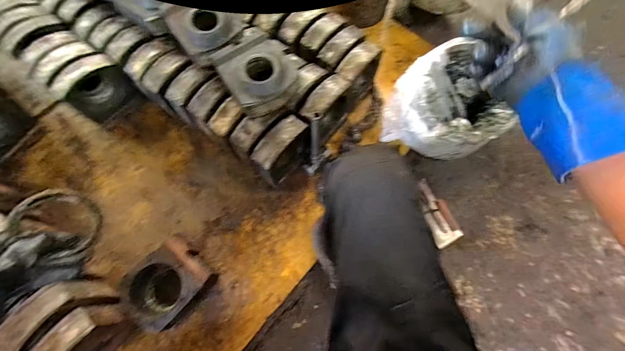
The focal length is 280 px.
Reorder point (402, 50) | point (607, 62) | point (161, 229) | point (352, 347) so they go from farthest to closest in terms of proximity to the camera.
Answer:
point (607, 62) → point (402, 50) → point (161, 229) → point (352, 347)

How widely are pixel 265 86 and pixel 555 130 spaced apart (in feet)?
1.801

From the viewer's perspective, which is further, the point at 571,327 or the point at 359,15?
the point at 359,15

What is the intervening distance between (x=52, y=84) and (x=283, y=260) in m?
0.784

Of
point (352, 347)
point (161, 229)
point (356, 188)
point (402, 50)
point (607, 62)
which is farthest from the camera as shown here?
point (607, 62)

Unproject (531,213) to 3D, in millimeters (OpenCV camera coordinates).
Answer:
(685, 118, 871)

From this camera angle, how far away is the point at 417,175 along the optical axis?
0.826 m

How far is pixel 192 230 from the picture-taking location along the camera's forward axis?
2.591ft

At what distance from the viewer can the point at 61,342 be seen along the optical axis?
0.550 metres

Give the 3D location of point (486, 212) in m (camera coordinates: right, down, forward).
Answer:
(0.535, 0.113, 0.855)

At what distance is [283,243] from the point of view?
79.1 cm

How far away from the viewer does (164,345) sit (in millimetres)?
701

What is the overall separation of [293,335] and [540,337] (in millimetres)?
659

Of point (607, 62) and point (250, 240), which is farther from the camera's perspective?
point (607, 62)

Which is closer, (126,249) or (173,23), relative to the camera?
(173,23)

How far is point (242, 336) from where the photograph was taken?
0.714 metres

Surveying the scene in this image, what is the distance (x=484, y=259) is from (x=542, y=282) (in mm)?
166

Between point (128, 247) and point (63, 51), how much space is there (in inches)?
22.48

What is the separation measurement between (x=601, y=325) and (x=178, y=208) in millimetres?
1247

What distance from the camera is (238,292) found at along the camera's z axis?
751mm

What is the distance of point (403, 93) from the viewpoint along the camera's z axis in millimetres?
813

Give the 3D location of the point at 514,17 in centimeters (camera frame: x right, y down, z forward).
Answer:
(22.3, -17.4, 30.6)

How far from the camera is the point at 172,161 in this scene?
0.877 m
